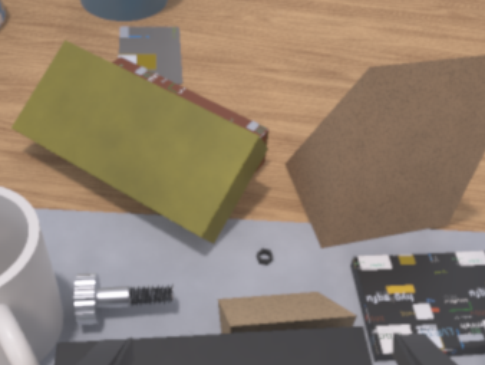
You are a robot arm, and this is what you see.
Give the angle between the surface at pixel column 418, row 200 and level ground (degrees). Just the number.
90
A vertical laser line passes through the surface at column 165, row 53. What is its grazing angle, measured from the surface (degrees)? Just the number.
90
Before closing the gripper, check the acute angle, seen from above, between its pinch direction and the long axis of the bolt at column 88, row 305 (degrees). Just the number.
6
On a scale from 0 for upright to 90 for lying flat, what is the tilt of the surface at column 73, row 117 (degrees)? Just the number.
57
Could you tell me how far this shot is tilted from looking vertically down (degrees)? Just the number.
43
